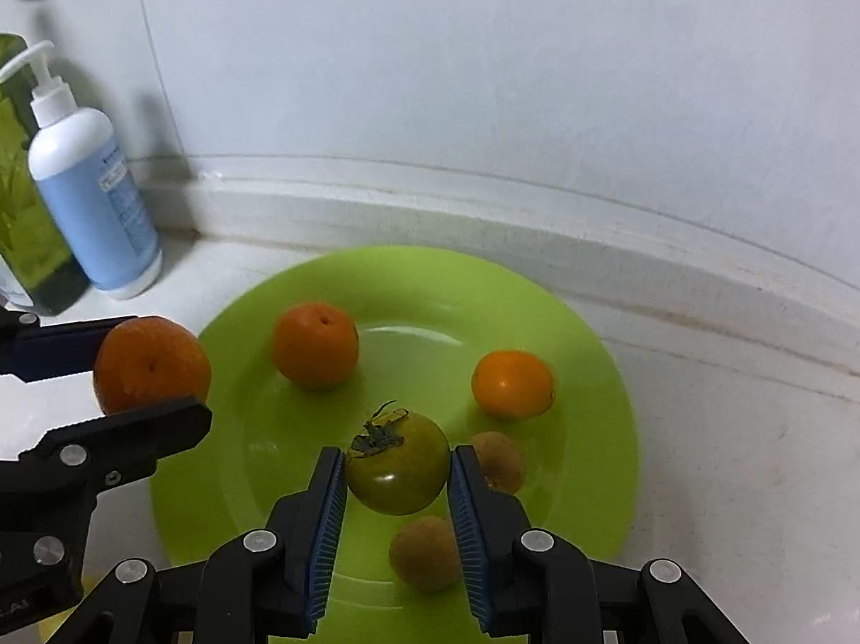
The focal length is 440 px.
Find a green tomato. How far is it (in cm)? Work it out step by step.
Location: (396, 466)
Edges: (372, 509), (424, 417)
Span in the image = sqrt((424 - 372)^2 + (509 - 417)^2) = 106 px
Actual span: about 2.8 cm
Distance from the camera = focal length * actual span / span in the image = 440 * 2.8 / 106 = 11.6 cm
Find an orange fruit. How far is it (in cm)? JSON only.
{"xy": [151, 360], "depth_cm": 11.8}
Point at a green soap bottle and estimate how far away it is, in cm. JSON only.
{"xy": [30, 258], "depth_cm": 22.1}
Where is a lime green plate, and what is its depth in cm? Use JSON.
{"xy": [427, 312], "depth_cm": 23.1}
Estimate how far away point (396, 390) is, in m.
0.207
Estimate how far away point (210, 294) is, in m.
0.264
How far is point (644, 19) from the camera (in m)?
0.130
